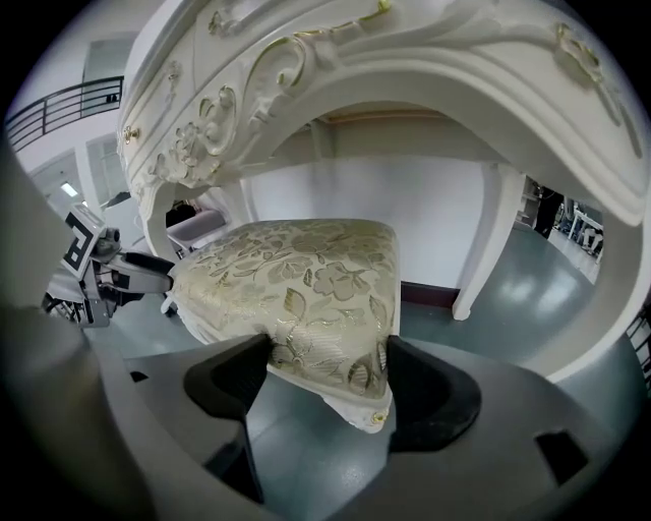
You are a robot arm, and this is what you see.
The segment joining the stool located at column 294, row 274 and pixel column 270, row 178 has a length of 633 millimeters.
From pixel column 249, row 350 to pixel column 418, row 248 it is 611 millimeters.
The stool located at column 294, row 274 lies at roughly 114 millimeters from the camera.
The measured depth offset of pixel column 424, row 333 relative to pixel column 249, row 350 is 400 millimeters.
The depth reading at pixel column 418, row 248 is 526 millimeters.
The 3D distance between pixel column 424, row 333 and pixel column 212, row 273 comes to 627 millimeters.
